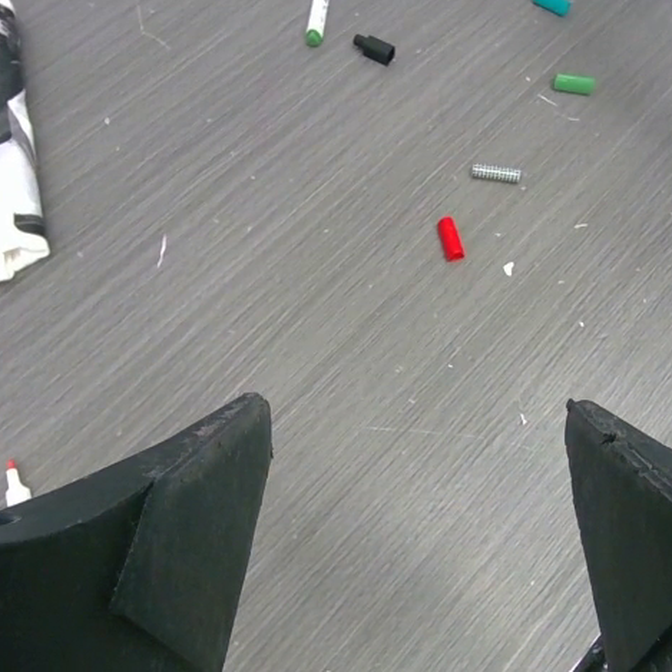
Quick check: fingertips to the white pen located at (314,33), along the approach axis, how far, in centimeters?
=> 41.3 cm from the fingertips.
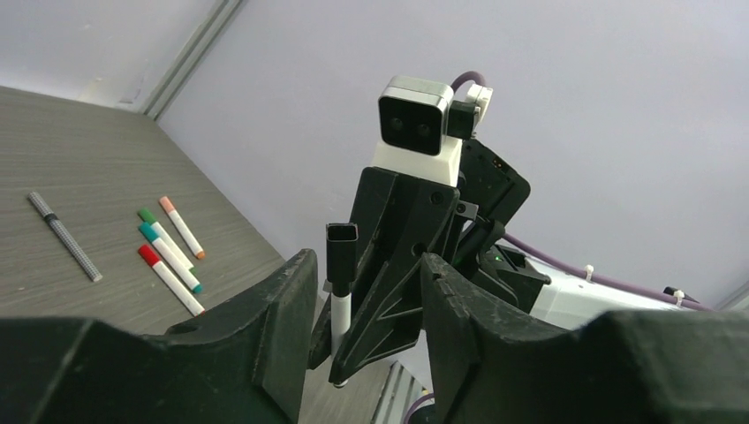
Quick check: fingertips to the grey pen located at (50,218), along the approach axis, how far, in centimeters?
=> 18.0 cm from the fingertips.
